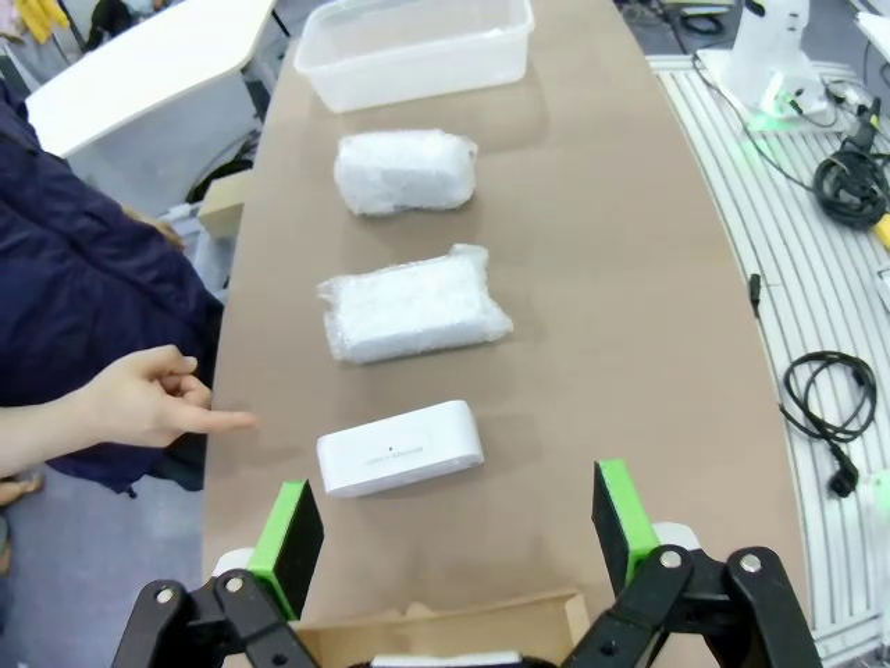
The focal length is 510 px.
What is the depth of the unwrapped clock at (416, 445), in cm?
42.6
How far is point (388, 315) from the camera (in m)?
0.471
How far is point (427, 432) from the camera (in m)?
0.398
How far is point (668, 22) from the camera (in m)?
1.957
